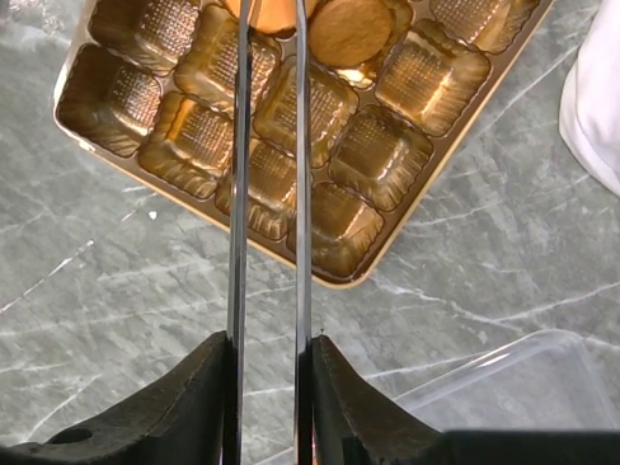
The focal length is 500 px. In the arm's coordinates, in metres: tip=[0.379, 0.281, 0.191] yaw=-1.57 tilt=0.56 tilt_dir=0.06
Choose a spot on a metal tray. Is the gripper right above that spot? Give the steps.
Metal tray: pixel (145, 87)
Spot straight below the gripper: (288, 246)
Gap right in the image: about -0.078 m
Gap up in the image: about 0.080 m
Image right, in the arm's axes = (cos(yaw), sin(yaw)) = (cos(-1.57), sin(-1.57)) = (0.001, -1.000)
Image up, in the arm's axes = (-sin(yaw), cos(yaw)) = (1.000, 0.001)
Move = gap right * image right + gap up * image up = -0.078 * (0.001, -1.000) + 0.080 * (1.000, 0.001) = (0.080, 0.078) m
New position = tip + move = (0.379, 0.281) + (0.080, 0.078) = (0.459, 0.359) m
Length of the move = sqrt(0.080^2 + 0.078^2) = 0.112 m
Lined up (within 0.02 m)? 0.112 >= 0.02, so no
